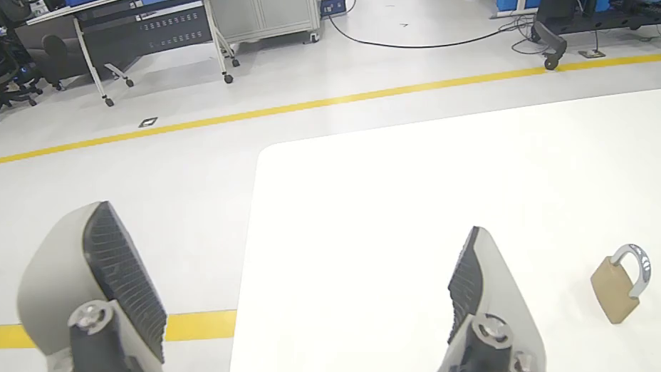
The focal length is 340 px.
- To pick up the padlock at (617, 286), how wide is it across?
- 0.038 metres
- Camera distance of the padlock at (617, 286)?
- 0.256 metres
